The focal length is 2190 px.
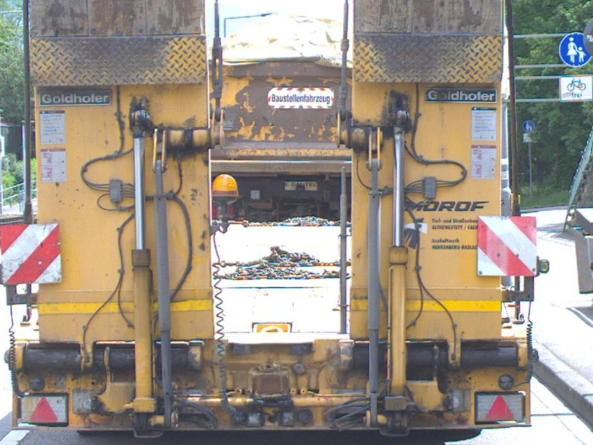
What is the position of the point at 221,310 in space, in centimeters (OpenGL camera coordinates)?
(-35, -40, -1006)

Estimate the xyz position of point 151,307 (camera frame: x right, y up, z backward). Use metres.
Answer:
(-0.67, -0.39, -10.09)

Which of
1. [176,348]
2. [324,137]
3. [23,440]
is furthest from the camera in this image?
[324,137]

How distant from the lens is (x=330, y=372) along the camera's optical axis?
1039 cm

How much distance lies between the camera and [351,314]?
11.0 m

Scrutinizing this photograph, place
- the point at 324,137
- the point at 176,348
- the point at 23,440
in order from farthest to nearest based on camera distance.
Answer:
the point at 324,137 → the point at 23,440 → the point at 176,348

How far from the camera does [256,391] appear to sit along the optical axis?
10.4m

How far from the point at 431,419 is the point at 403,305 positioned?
0.54 metres

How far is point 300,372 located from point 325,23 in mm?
11514

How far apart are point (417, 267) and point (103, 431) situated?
5.56ft

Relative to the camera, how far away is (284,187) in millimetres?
21777

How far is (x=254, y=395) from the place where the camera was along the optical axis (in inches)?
415

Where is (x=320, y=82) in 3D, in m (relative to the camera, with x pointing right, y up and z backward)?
(0.23, 1.35, -21.27)

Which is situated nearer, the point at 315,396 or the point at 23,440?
the point at 315,396

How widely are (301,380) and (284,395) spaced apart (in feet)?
0.47

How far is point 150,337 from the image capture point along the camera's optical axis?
1011 centimetres

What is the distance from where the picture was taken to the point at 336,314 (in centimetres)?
1105

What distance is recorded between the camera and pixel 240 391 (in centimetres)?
1040

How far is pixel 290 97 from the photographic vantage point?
21.3 metres

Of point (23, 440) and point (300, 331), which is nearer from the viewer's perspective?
point (300, 331)

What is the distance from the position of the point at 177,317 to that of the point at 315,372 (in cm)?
73

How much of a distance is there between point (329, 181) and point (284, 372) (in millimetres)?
12466
